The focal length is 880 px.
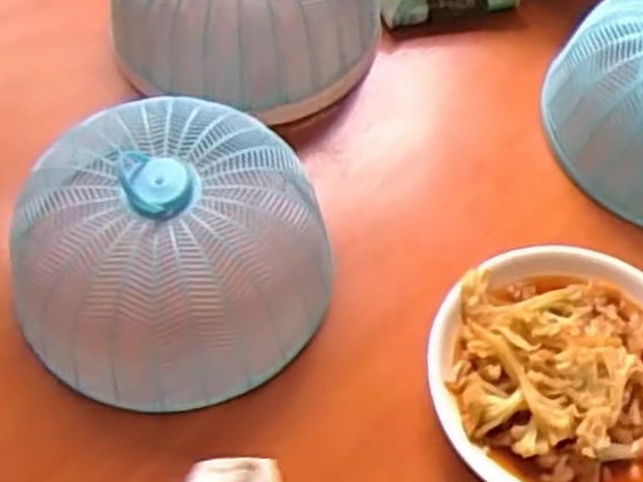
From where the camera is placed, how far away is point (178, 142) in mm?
632

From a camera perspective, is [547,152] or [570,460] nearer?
[570,460]

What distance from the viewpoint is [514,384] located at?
0.617 m

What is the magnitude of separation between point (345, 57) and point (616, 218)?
0.271 metres

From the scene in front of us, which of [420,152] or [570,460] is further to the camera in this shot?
[420,152]

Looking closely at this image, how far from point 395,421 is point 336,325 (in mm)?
91

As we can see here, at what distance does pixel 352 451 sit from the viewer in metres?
0.610

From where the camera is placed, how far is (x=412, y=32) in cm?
84.1

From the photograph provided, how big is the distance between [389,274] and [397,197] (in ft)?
0.255

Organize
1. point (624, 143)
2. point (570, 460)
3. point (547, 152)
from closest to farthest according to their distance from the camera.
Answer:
point (570, 460) < point (624, 143) < point (547, 152)

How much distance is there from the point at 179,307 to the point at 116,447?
0.110 m

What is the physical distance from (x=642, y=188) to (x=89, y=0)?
144.5 cm

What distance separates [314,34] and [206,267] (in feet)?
0.846

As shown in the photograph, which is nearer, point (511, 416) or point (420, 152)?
point (511, 416)

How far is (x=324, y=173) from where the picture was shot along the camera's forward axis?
2.460 feet

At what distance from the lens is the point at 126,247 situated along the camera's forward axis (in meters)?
0.592

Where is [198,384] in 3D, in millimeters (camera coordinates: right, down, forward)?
(-86, 101, 618)

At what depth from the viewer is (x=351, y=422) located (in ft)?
2.049

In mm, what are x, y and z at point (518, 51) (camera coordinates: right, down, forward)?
(189, -181, 839)

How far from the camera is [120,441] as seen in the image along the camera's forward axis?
2.029 ft

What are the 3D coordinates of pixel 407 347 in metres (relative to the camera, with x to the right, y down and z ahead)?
(0.065, 0.080, 0.661)

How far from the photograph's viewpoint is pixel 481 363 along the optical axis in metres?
0.621

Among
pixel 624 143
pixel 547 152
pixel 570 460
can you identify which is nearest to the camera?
pixel 570 460
